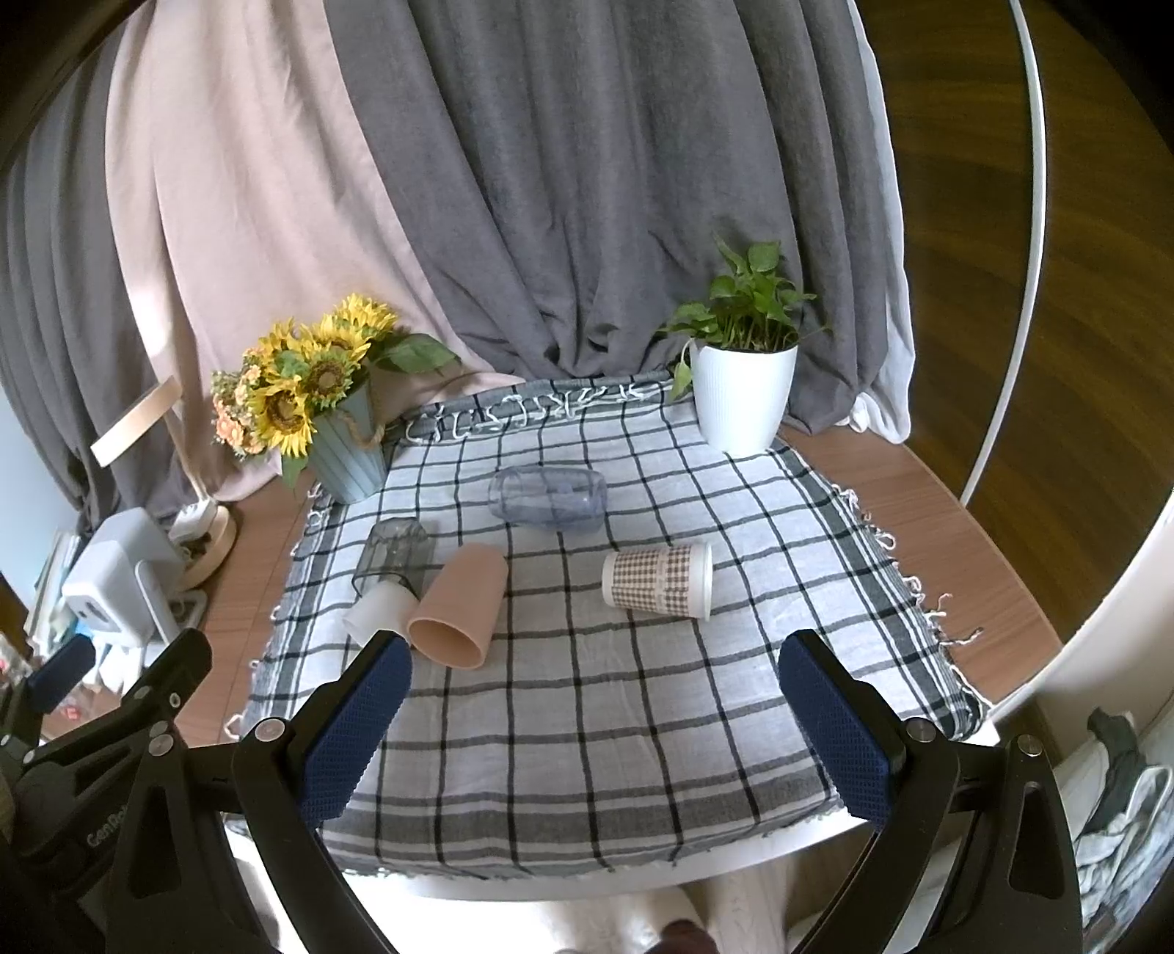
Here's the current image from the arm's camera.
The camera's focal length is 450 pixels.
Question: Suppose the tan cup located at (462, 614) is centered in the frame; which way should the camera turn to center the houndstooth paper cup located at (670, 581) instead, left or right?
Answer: Right.

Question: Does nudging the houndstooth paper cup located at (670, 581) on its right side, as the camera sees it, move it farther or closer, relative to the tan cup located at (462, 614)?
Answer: Closer.

